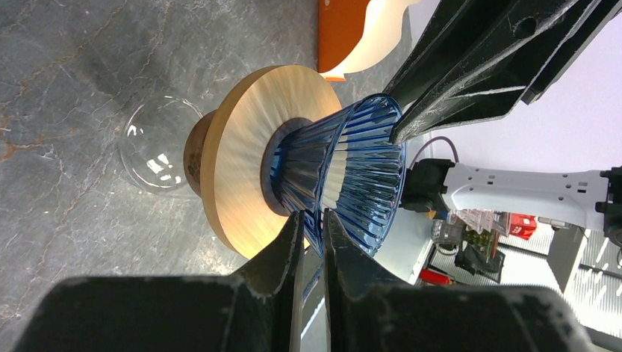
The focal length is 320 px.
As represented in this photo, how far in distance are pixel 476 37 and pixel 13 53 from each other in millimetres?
269

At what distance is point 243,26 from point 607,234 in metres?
0.47

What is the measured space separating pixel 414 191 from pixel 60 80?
0.48 m

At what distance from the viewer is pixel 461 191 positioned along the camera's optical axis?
0.49 meters

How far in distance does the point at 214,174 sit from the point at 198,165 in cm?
4.9

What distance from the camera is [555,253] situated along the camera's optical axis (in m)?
1.04

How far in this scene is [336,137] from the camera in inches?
5.62

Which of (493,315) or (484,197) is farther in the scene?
(484,197)

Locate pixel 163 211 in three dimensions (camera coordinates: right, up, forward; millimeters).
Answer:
(-132, -32, 291)

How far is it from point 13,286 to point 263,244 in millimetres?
175

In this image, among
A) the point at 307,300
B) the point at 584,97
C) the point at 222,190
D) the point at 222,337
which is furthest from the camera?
the point at 584,97

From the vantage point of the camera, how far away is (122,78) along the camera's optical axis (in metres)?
0.24

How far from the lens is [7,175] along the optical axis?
20.2 cm

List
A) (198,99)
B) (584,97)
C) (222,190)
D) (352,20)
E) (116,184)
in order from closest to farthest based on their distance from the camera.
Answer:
(222,190) → (116,184) → (198,99) → (352,20) → (584,97)

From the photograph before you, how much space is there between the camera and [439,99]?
0.17 meters

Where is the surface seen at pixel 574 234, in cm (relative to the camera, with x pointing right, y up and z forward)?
(79.4, -17.5, 94.6)

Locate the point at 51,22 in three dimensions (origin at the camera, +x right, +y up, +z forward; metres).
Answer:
(-0.165, 0.097, 0.206)

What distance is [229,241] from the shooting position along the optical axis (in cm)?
16.6

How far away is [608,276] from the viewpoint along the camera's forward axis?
321.1cm

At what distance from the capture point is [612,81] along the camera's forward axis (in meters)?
0.56

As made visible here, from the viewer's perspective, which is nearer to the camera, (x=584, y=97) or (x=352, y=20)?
(x=352, y=20)

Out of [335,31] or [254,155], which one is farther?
[335,31]

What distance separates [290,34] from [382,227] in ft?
0.90
